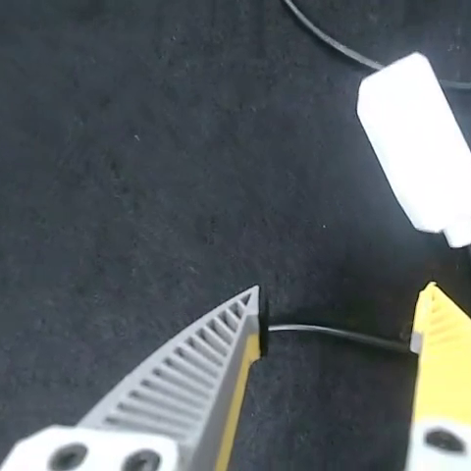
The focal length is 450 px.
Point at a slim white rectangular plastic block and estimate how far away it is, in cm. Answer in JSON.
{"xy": [405, 113], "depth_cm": 12.7}
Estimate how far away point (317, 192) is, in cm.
15.6
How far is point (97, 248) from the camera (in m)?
0.164
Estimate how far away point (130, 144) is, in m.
0.164
